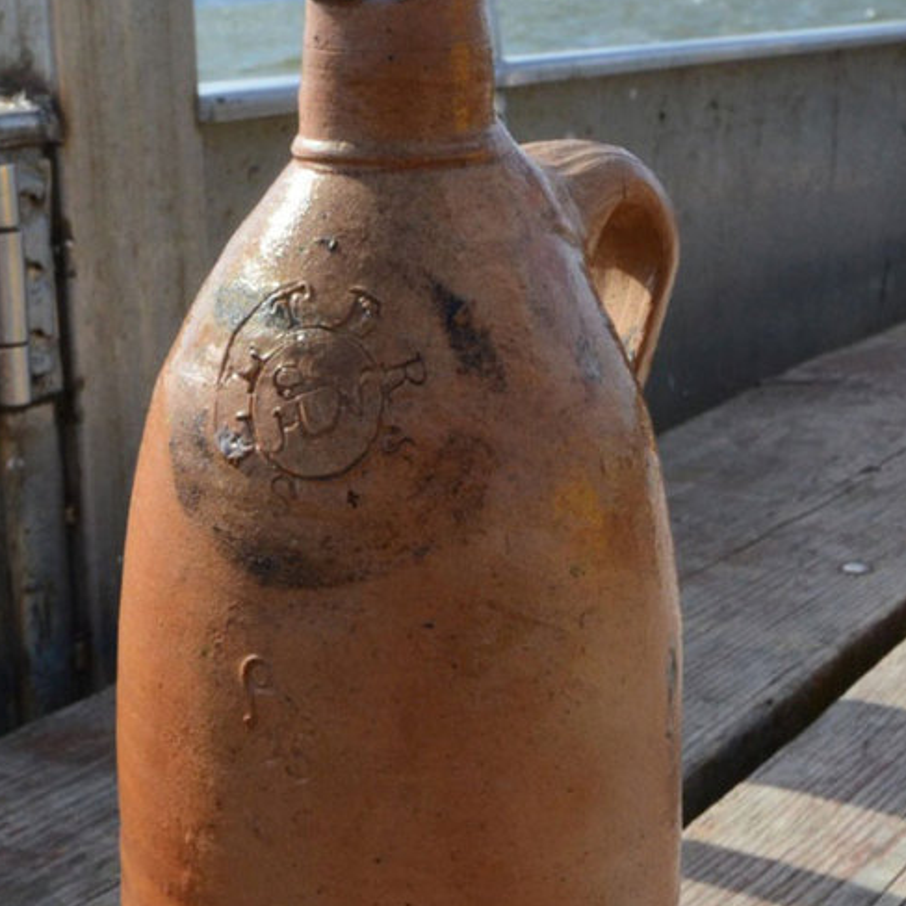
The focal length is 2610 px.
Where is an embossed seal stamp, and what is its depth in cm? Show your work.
Position in the image: (307, 383)
Endpoints: (238, 465), (370, 294)
Apparent size = √((370 - 238)² + (465 - 294)²) = 216 px
Actual size ≈ 3.2 cm
Depth = focal length · actual size / apparent size = 2610 · 3.2 / 216 = 38.7 cm
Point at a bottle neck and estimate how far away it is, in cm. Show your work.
Position in the image: (398, 78)
Endpoints: (301, 99), (492, 60)
Apparent size = √((492 - 301)² + (99 - 60)²) = 195 px
Actual size ≈ 3.0 cm
Depth = focal length · actual size / apparent size = 2610 · 3.0 / 195 = 40.2 cm
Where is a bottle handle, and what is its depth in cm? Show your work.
Position in the image: (619, 236)
Endpoints: (583, 140), (645, 381)
Apparent size = √((645 - 583)² + (381 - 140)²) = 249 px
Actual size ≈ 4.4 cm
Depth = focal length · actual size / apparent size = 2610 · 4.4 / 249 = 46.1 cm
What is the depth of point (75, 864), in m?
0.577
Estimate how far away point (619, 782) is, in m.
0.405
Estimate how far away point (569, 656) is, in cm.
39.5
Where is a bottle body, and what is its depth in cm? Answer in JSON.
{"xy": [401, 632], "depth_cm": 39.0}
